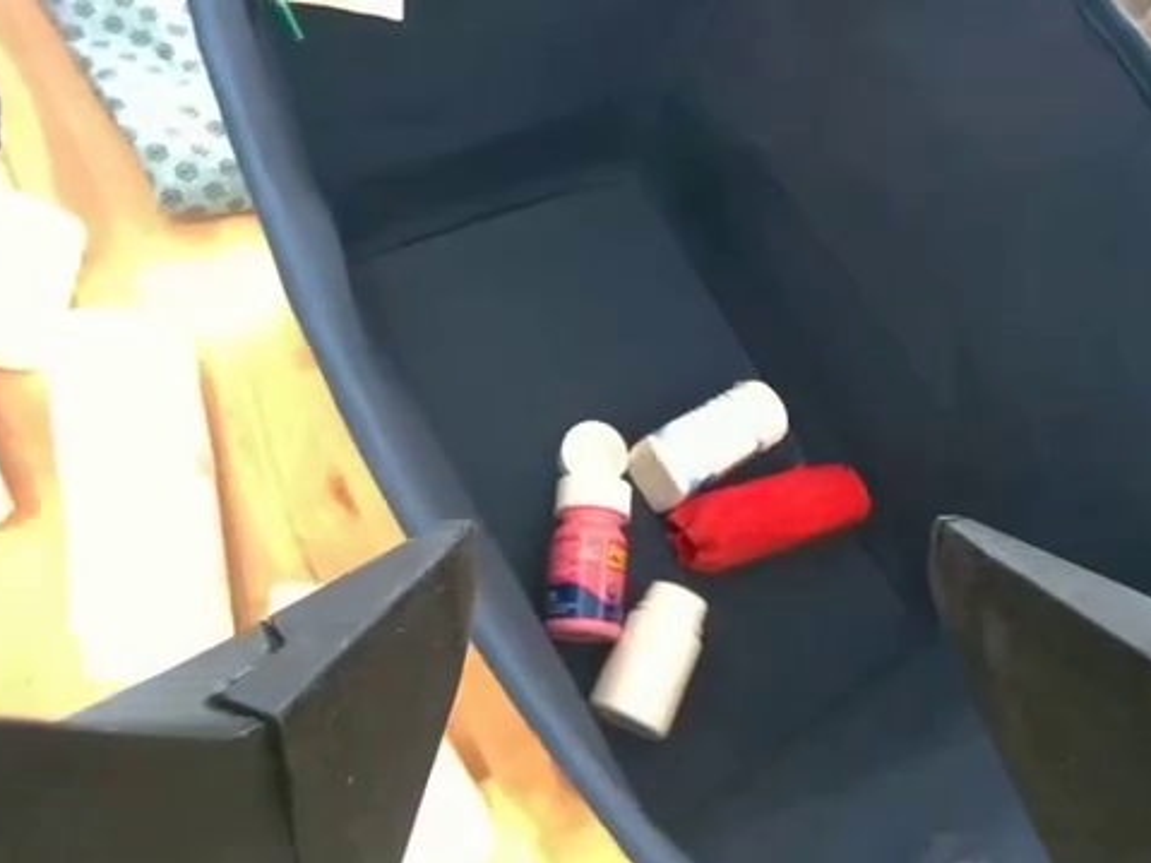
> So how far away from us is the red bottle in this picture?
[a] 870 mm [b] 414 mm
b
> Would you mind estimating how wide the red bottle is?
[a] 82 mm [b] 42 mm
b
